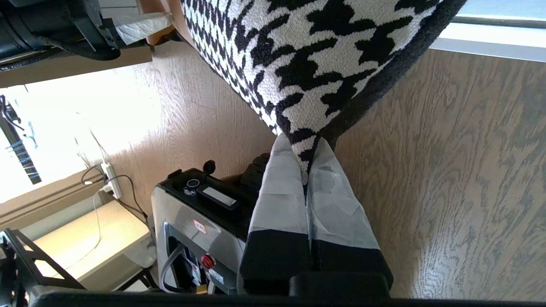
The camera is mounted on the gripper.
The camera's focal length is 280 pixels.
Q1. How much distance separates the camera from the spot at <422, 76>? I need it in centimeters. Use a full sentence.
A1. In camera coordinates, the spot at <422, 76> has a depth of 38.6 centimeters.

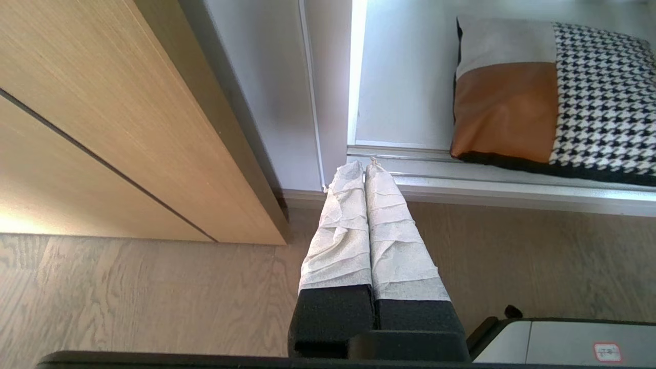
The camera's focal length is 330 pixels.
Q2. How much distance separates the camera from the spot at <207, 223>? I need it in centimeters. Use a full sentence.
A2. In camera coordinates, the spot at <207, 223> has a depth of 58.1 centimeters.

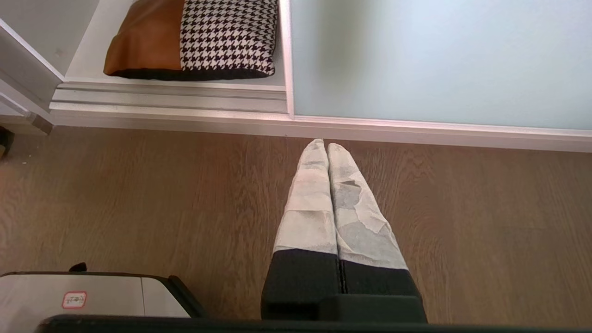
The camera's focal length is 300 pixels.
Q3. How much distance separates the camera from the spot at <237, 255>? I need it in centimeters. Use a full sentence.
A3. In camera coordinates, the spot at <237, 255> has a depth of 69.8 centimeters.

